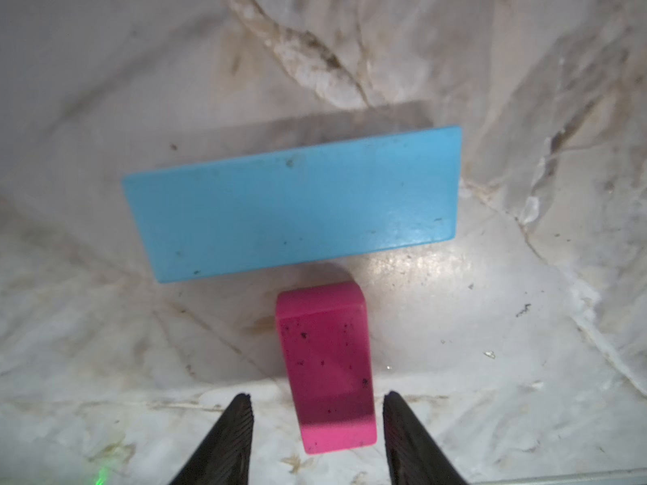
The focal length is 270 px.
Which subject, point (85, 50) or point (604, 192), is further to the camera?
point (604, 192)

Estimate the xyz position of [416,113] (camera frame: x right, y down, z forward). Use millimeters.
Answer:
(27, -35, 81)

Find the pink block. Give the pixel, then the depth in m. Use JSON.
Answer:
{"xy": [324, 348], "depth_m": 0.086}

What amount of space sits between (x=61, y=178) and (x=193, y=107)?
4.4 cm

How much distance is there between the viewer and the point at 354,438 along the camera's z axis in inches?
3.93

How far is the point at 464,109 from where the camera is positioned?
0.267 ft

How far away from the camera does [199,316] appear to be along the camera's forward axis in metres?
0.096

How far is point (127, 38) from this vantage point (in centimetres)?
7.0

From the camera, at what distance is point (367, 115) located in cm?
8.0

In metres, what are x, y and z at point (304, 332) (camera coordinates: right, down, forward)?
(-0.006, 0.026, 0.084)

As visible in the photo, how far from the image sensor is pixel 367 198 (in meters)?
0.072

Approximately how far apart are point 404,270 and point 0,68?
12.5 centimetres

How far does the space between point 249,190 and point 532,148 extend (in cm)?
8.7

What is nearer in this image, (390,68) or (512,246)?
(390,68)

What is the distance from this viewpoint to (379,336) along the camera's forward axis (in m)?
0.105

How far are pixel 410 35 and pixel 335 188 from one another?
1.71 inches

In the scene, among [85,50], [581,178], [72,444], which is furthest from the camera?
[72,444]

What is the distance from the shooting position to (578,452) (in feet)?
0.449
